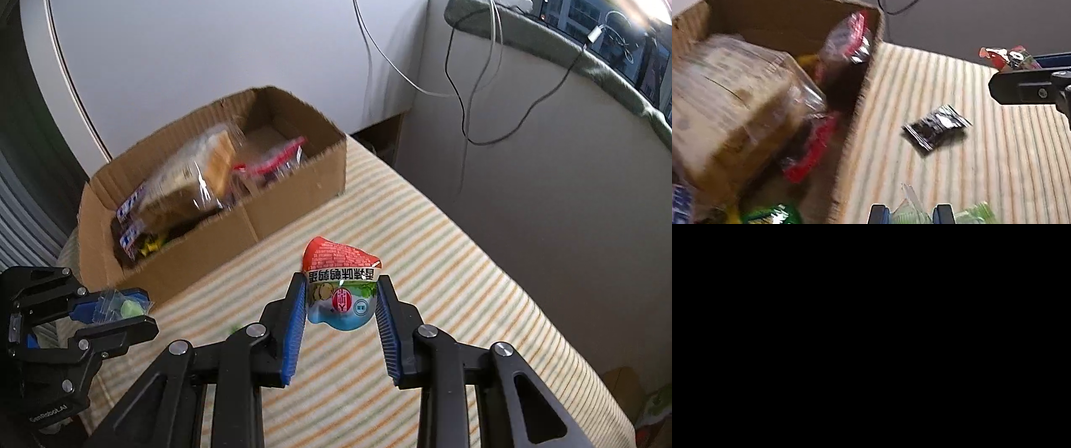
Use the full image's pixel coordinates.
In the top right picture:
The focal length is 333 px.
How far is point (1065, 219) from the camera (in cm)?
21.8
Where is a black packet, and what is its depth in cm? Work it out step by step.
Location: (936, 128)
Opposite edges: (927, 113), (945, 144)
Apparent size = √((945 - 927)² + (144 - 113)²) = 36 px
Real size ≈ 2.8 cm
Distance from the camera = focal length × real size / apparent size = 333 × 2.8 / 36 = 25.9 cm
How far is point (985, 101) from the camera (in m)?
0.298
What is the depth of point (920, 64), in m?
0.322
